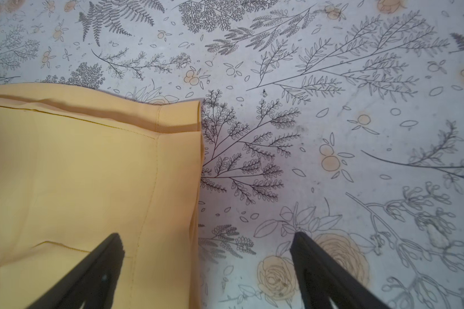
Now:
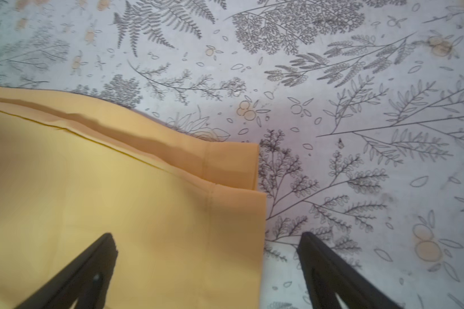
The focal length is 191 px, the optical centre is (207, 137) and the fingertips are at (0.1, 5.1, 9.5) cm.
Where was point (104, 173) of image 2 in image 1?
[69, 142]
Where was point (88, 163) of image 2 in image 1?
[55, 135]
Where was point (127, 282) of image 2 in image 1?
[87, 228]
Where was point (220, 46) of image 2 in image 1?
[169, 30]
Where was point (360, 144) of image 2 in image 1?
[279, 91]
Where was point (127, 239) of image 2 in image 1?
[89, 193]
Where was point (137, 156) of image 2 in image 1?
[96, 121]
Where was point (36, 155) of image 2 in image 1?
[7, 137]
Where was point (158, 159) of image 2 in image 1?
[114, 121]
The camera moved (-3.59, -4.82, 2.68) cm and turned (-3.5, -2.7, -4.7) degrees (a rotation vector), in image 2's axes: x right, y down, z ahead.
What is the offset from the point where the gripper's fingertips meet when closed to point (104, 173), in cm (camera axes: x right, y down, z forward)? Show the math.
In image 1: (69, 142)
Lens distortion: small
With the camera's turn undone = (69, 142) rotated by (3.5, 2.7, 4.7) degrees = (83, 120)
Parallax in y = 120 - 173 = -53 px
Pixels from centre = 120 - 137 = -17 px
Depth = (focal length * move down - pixels from centre * move ahead) / parallax = (191 * (-4.82) - (-17) * 2.68) / (-53) = (-920.62 - (-45.56)) / (-53) = -875.06 / (-53) = 16.5 cm
Right of the camera ~ -8.9 cm
Down from the camera ~ 2.9 cm
From the fingertips = (right, down, depth) - fingertips = (-8.9, 2.9, 16.5) - (0.1, 5.1, 9.5) = (-9.0, -2.2, 7.0) cm
Between the fingers? no
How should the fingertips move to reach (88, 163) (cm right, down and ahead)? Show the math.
In image 1: (55, 135)
Lens distortion: small
With the camera's turn undone = (55, 135) rotated by (3.5, 2.7, 4.7) degrees = (70, 112)
Parallax in y = 112 - 163 = -51 px
Pixels from centre = 112 - 137 = -25 px
Depth = (focal length * move down - pixels from centre * move ahead) / parallax = (191 * (-4.82) - (-25) * 2.68) / (-51) = (-920.62 - (-67)) / (-51) = -853.62 / (-51) = 16.7 cm
Right of the camera ~ -10.4 cm
Down from the camera ~ 2.1 cm
From the fingertips = (right, down, depth) - fingertips = (-10.4, 2.1, 16.7) - (0.1, 5.1, 9.5) = (-10.5, -3.0, 7.2) cm
Between the fingers? no
